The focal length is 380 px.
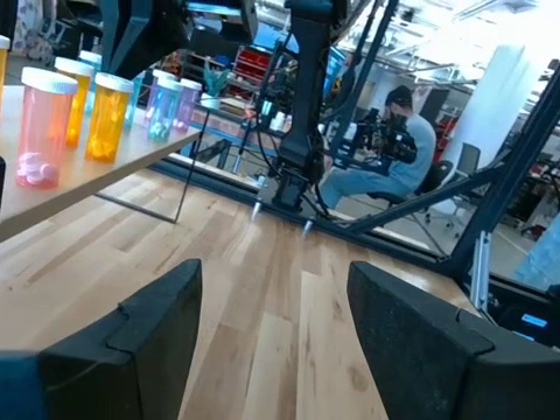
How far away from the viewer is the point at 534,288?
2.770ft

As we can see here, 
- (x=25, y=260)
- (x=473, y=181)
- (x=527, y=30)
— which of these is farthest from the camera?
(x=527, y=30)

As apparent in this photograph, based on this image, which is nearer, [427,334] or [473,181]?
[427,334]

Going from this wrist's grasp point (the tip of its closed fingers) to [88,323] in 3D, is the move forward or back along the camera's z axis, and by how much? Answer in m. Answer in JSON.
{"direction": "forward", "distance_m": 0.211}

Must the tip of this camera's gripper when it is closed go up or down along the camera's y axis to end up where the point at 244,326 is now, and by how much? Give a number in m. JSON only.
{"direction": "down", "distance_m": 0.105}

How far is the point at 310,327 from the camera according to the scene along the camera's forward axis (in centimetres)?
44.6

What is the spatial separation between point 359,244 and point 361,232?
24 millimetres

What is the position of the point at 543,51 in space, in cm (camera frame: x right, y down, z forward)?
(254.4, -153.5, 388.1)

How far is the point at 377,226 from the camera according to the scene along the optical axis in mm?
789

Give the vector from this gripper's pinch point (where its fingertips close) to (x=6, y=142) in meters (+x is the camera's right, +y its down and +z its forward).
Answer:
(-0.190, -0.067, 0.135)

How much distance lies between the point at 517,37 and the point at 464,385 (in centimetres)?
475.3

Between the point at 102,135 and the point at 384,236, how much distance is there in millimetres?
660

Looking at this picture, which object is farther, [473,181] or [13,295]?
[473,181]

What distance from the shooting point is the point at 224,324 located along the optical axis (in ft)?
1.29

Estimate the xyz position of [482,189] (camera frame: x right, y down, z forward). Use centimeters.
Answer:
(39.6, -4.0, 77.5)

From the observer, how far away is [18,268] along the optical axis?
1.150 ft

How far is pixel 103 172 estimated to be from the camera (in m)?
0.26

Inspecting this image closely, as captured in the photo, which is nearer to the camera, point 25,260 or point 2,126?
point 2,126

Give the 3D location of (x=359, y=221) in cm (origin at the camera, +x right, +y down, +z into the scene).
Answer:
(16.4, 2.3, 80.2)

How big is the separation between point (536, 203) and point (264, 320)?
494.0cm

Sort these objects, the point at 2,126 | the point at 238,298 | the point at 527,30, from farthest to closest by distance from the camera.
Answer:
the point at 527,30 → the point at 238,298 → the point at 2,126

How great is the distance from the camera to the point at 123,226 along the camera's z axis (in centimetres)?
50.3

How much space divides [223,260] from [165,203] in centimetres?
17.6

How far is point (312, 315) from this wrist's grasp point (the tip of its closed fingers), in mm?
380

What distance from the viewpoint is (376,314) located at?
92 mm

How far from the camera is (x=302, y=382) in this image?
357 millimetres

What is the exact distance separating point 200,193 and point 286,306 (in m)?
0.35
